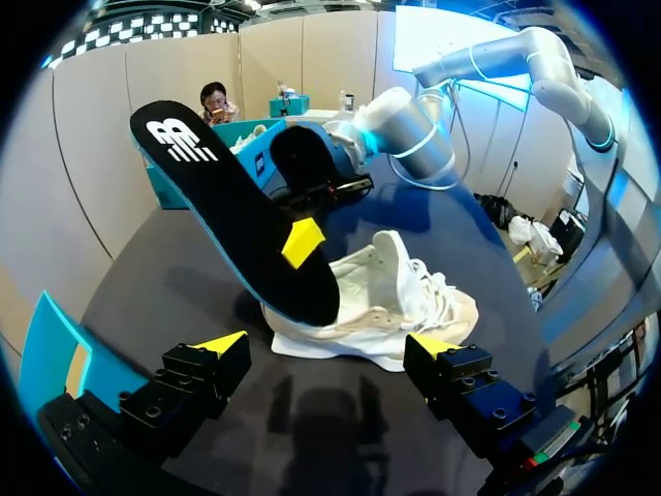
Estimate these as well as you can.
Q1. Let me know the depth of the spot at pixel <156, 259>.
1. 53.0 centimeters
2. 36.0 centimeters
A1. 2.

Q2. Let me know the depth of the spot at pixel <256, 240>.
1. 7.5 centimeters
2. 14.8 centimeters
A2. 2.

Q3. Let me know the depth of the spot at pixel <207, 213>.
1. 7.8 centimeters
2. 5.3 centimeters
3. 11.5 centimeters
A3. 3.

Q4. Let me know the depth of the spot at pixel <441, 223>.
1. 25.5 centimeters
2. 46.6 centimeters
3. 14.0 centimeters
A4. 2.

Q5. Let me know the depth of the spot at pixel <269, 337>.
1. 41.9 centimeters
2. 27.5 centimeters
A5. 2.

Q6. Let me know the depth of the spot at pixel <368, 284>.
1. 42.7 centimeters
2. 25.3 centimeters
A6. 2.

